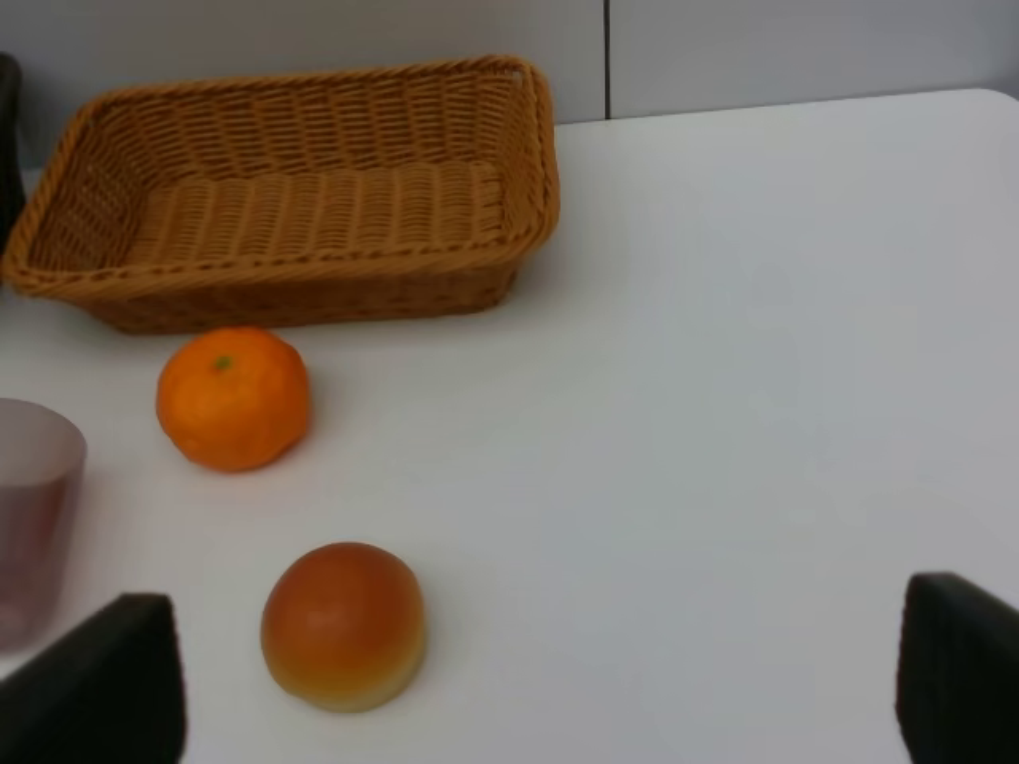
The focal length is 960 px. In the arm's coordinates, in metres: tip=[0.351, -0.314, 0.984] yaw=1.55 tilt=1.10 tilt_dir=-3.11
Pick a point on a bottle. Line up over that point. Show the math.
Bottle: at (40, 444)
Where the gripper would land: below the picture
Error right in the picture ~ -0.243 m
Error up in the picture ~ 0.216 m
Picture right, in the arm's axes = (cos(yaw), sin(yaw)) = (cos(1.55), sin(1.55)) = (0.021, 1.000)
Picture up, in the arm's axes = (-sin(yaw), cos(yaw)) = (-1.000, 0.021)
Move = error right * picture right + error up * picture up = -0.243 * (0.021, 1.000) + 0.216 * (-1.000, 0.021) = (-0.221, -0.238) m
New position = tip + move = (0.351, -0.314) + (-0.221, -0.238) = (0.130, -0.552) m
Distance to move = sqrt((-0.221)**2 + (-0.238)**2) = 0.325 m
Already lined up (within 0.02 m)? 0.325 >= 0.02, so no
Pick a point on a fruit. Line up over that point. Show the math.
Fruit: at (234, 397)
Where the gripper would land: below the picture
Error right in the picture ~ -0.151 m
Error up in the picture ~ 0.228 m
Picture right, in the arm's axes = (cos(yaw), sin(yaw)) = (cos(1.55), sin(1.55)) = (0.021, 1.000)
Picture up, in the arm's axes = (-sin(yaw), cos(yaw)) = (-1.000, 0.021)
Move = error right * picture right + error up * picture up = -0.151 * (0.021, 1.000) + 0.228 * (-1.000, 0.021) = (-0.231, -0.146) m
New position = tip + move = (0.351, -0.314) + (-0.231, -0.146) = (0.120, -0.460) m
Distance to move = sqrt((-0.231)**2 + (-0.146)**2) = 0.273 m
Already lined up (within 0.02 m)? 0.273 >= 0.02, so no
